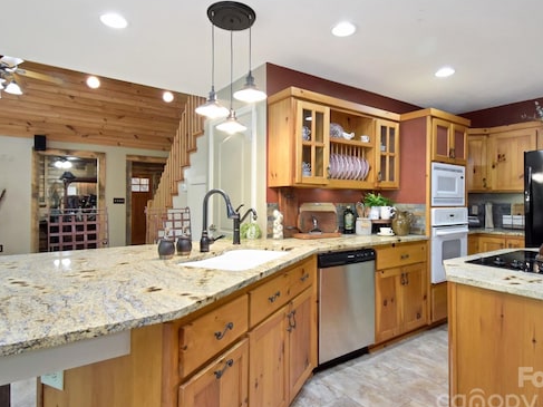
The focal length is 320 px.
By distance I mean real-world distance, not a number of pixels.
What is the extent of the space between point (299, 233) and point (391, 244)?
81cm

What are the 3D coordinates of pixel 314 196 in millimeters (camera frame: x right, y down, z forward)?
(430, -68, 3180)

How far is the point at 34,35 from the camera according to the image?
7.56ft

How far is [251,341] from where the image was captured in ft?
4.87

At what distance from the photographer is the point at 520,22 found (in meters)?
2.10

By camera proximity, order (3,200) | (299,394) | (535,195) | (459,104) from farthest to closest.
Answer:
(3,200) > (459,104) > (535,195) > (299,394)

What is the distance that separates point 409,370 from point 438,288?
3.46ft

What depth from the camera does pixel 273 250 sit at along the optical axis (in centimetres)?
228

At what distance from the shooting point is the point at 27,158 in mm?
5600

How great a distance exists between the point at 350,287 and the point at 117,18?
97.9 inches

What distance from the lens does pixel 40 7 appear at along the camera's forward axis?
6.45 feet

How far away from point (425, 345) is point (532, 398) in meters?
1.69

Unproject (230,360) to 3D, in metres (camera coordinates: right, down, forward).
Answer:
(-0.16, 0.62, 1.30)

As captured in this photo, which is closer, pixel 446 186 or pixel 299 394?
pixel 299 394

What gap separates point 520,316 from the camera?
1347 mm

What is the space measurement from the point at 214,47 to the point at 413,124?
2.11 m

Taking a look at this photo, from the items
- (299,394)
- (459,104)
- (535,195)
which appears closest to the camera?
(299,394)

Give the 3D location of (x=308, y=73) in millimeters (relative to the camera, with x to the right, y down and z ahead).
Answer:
(348, -1227, 3012)

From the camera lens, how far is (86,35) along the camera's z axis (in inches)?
91.1

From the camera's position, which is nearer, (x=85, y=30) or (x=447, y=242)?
(x=85, y=30)

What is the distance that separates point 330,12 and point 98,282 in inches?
77.5

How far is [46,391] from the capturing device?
4.91 ft

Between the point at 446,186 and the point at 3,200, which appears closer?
the point at 446,186
